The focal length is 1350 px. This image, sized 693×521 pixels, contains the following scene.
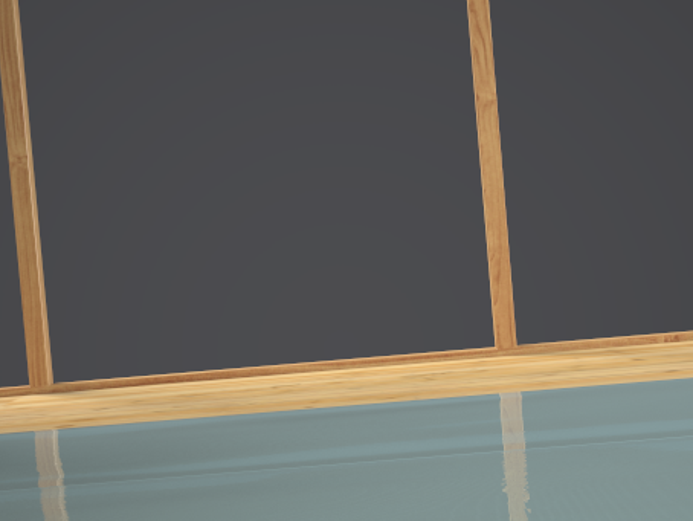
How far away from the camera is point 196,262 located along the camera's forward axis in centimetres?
543

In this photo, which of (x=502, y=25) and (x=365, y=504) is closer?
(x=365, y=504)

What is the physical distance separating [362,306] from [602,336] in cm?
96

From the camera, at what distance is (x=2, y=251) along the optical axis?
545cm

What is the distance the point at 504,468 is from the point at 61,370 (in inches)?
119

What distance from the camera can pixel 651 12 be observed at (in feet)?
17.6

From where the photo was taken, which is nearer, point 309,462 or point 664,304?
point 309,462

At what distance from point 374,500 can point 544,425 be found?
912 millimetres

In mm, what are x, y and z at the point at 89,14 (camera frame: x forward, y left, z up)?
(5426, 1028, 981)

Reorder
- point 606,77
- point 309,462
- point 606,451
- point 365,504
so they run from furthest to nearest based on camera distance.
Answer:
1. point 606,77
2. point 309,462
3. point 606,451
4. point 365,504

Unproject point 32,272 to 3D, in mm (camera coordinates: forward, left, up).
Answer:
(5426, 1259, -50)

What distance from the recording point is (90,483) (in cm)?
307

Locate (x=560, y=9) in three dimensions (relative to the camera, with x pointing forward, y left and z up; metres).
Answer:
(5.37, -0.85, 0.99)

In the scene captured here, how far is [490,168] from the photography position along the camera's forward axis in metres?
5.37

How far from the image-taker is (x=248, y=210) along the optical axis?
213 inches

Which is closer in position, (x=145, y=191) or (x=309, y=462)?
(x=309, y=462)

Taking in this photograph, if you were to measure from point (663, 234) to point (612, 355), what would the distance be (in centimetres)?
63

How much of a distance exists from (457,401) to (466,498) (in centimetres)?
152

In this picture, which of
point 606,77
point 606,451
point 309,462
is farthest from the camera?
point 606,77

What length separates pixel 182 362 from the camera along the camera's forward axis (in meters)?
5.44

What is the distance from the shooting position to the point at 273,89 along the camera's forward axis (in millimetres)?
5411

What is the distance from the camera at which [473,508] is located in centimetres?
243

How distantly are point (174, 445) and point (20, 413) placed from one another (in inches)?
53.4
